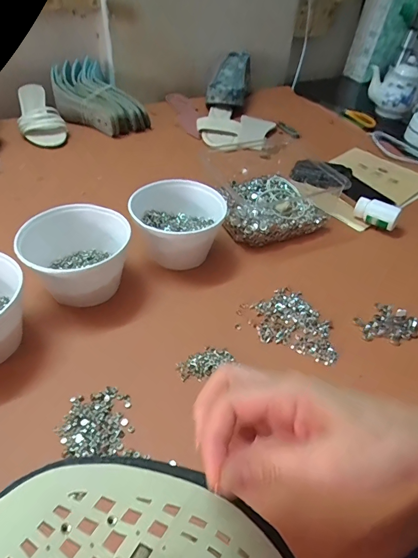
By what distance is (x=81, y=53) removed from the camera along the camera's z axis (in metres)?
1.026

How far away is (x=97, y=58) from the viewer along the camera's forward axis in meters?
1.023

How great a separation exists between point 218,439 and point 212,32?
1.183 meters

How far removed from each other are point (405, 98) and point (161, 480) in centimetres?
151.7

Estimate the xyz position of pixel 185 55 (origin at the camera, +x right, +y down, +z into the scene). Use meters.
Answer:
(-0.070, -0.665, 1.144)

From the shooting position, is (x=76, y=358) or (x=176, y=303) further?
(x=176, y=303)

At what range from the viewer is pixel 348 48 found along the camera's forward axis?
1673 millimetres

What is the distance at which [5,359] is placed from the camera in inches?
16.42

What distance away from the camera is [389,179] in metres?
0.829

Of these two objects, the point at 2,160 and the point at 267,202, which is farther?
the point at 2,160

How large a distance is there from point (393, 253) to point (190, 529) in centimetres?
57.7

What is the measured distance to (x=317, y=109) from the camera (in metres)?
1.122

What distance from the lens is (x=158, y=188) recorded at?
0.583 meters

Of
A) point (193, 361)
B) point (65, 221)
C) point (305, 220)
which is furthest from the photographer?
point (305, 220)

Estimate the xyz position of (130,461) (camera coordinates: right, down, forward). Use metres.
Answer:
(-0.051, 0.118, 0.250)

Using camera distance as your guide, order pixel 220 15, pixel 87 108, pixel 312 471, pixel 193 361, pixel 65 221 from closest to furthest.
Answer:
pixel 312 471, pixel 193 361, pixel 65 221, pixel 87 108, pixel 220 15

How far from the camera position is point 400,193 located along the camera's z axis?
32.74 inches

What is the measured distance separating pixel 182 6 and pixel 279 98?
39.7cm

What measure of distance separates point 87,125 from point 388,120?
3.348ft

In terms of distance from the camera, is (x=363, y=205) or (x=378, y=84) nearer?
(x=363, y=205)

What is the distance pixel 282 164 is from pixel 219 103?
34.4cm

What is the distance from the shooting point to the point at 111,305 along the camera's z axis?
0.493 m

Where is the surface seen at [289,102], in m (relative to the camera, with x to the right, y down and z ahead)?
(0.256, -0.561, 1.220)
